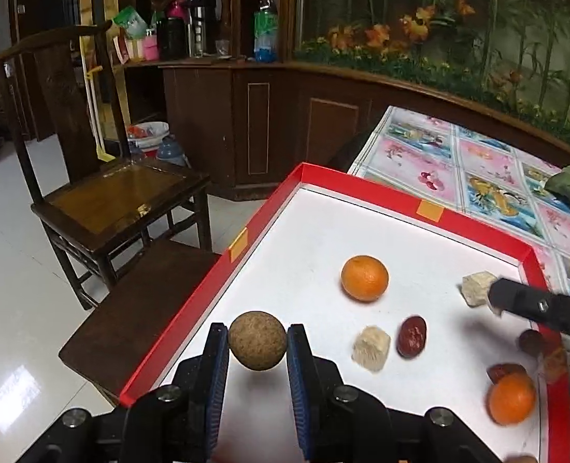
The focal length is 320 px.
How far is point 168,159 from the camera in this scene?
1481 millimetres

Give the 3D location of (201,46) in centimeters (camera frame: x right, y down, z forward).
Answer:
(-41.9, -99.5, 146.1)

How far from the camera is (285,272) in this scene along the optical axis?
0.737ft

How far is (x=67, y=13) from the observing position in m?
2.394

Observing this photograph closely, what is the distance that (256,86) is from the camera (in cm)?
134.7

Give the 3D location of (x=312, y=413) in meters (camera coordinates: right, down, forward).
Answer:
(0.007, 0.044, 0.069)

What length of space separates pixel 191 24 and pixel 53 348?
165.9cm

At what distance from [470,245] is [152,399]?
304 mm

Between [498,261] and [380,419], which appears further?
[498,261]

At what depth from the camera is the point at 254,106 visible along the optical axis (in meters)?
1.401

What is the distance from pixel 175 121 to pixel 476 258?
1.591 meters

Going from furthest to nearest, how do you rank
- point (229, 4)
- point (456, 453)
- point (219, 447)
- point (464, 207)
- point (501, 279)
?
1. point (229, 4)
2. point (464, 207)
3. point (501, 279)
4. point (219, 447)
5. point (456, 453)

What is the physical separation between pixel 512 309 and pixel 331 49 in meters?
1.412

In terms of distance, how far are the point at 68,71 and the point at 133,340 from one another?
2.665ft

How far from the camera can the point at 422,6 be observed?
0.987 metres

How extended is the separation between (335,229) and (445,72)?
128.5 cm

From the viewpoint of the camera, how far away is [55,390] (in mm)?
761

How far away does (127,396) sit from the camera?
0.116 metres

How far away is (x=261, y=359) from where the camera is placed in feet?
0.342

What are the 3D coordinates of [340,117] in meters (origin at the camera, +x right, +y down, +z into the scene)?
(0.254, -0.508, 1.354)

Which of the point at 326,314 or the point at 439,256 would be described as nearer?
the point at 326,314

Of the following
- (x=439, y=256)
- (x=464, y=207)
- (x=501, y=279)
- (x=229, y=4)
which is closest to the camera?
(x=501, y=279)

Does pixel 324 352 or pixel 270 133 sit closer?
pixel 324 352
